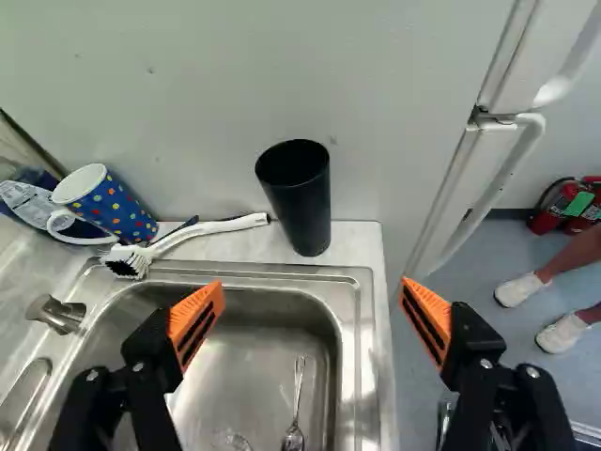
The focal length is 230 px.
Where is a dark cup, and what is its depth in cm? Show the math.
Location: (298, 202)
Opposite edges: (267, 198), (329, 197)
Span in the image = sqrt((329 - 267)^2 + (198 - 197)^2) = 62 px
Actual span: about 7.6 cm
Distance from the camera = focal length * actual span / span in the image = 230 * 7.6 / 62 = 28.2 cm
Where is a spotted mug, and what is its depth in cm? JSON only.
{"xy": [113, 208], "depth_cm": 36.7}
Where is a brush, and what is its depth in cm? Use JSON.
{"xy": [195, 230], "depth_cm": 42.6}
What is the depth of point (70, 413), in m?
0.084
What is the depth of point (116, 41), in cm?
22.8
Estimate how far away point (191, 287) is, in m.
0.385
